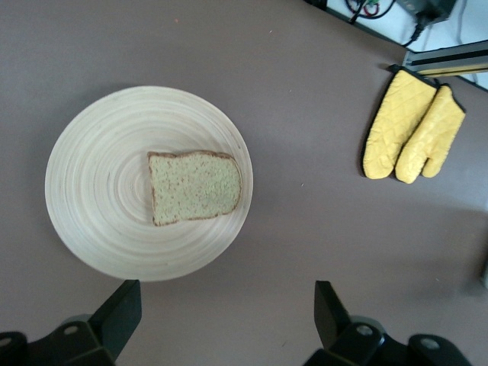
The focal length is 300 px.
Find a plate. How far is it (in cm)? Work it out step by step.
Location: (99, 200)
Edges: (45, 183), (252, 183)
Size in pixels = 252 - 45 = 207 px
Physical size: about 30.2 cm
Distance = focal length * physical size / size in pixels = 300 * 30.2 / 207 = 43.8 cm
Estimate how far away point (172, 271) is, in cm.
51.8
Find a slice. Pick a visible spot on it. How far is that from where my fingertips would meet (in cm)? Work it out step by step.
Where the fingertips would meet: at (227, 298), depth: about 16.4 cm
Slice: at (197, 186), depth: about 47.3 cm
Ahead = object depth - fingertip depth = 47.3 - 16.4 = 30.9 cm
Right of the fingertips: about -6.8 cm
Down from the fingertips: about -6.2 cm
Distance = sqrt(ahead^2 + right^2 + down^2) = sqrt(30.9^2 + (-6.8)^2 + (-6.2)^2) = 32.2 cm
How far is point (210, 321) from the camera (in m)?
0.583
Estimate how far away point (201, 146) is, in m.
0.475
